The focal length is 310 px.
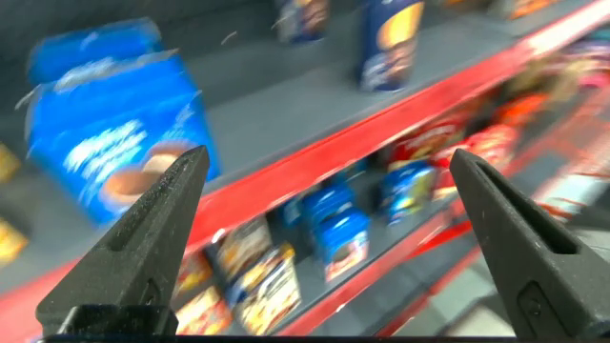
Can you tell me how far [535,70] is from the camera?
959 millimetres

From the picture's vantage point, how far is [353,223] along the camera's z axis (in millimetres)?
585

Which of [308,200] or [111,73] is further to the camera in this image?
[308,200]

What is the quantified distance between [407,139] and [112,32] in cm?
66.7

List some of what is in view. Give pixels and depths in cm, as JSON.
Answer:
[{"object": "blue cookie box", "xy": [113, 133], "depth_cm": 22.0}]

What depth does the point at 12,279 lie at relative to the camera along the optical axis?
0.23m

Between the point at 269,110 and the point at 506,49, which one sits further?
the point at 506,49

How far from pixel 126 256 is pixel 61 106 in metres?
0.21

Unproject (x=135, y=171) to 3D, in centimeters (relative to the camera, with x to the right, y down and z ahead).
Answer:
(-13.6, -0.3, 24.5)

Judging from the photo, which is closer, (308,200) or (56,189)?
(56,189)

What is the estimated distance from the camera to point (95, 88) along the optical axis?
242mm

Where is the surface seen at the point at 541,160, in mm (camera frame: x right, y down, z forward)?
(1031, -65, 1350)

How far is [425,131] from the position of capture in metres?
0.81

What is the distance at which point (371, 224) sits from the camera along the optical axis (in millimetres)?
736

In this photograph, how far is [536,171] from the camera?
4.324 feet

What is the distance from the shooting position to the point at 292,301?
582 mm

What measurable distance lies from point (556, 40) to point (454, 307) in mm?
881

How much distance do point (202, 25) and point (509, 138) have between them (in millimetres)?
746
